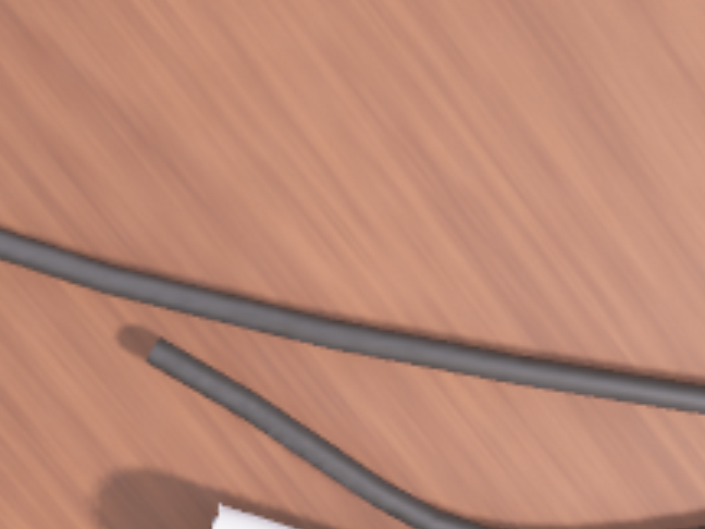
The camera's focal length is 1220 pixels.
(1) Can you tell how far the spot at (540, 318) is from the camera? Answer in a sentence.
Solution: The distance between the camera and the spot at (540, 318) comes out to 0.235 meters.
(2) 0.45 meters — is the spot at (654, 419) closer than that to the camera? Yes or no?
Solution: yes
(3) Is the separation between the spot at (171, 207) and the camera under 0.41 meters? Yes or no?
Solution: yes
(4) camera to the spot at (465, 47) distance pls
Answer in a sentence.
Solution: The distance between the camera and the spot at (465, 47) comes out to 0.228 meters.
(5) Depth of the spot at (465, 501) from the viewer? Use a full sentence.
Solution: From the viewpoint of this photo, the spot at (465, 501) is 0.240 meters away.
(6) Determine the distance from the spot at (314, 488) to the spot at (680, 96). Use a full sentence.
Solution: The vector from the spot at (314, 488) to the spot at (680, 96) has a length of 0.102 meters.
